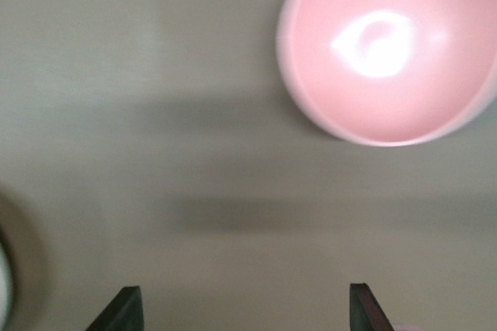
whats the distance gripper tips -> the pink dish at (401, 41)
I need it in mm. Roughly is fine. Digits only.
201
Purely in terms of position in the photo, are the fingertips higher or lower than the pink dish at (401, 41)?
lower
